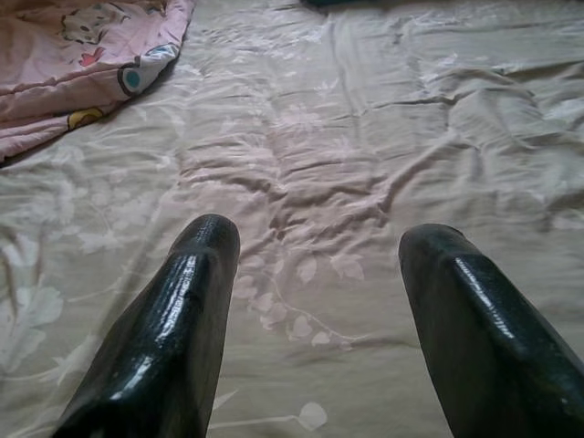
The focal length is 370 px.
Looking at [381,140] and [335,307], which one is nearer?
[335,307]

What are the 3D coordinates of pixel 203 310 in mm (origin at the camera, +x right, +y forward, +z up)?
(-16, 66, -17)

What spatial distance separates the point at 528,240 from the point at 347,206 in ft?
0.648

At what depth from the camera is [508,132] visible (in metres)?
0.521

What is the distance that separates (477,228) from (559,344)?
0.381 meters

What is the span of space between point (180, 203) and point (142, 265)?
0.101 m

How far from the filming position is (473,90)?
60.6cm

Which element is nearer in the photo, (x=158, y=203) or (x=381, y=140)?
(x=158, y=203)

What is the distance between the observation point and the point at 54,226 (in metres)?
0.458

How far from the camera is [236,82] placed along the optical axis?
70.0cm

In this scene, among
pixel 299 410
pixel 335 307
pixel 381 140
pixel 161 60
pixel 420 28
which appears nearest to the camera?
pixel 299 410

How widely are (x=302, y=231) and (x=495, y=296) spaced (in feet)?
1.186

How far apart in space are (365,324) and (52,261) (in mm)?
353

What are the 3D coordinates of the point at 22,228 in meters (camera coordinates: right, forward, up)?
(-0.337, 0.458, -0.012)

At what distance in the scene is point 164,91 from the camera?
0.690 metres

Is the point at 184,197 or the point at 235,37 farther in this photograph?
the point at 235,37

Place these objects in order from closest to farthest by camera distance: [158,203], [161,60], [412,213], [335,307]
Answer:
1. [335,307]
2. [412,213]
3. [158,203]
4. [161,60]

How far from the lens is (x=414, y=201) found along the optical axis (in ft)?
1.449

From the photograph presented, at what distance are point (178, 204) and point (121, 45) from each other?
0.536 meters

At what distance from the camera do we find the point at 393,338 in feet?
1.071

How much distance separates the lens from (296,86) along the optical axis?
670 millimetres

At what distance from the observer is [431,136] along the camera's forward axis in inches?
20.91

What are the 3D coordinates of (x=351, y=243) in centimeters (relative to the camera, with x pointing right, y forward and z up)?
(6.5, 40.6, -2.7)
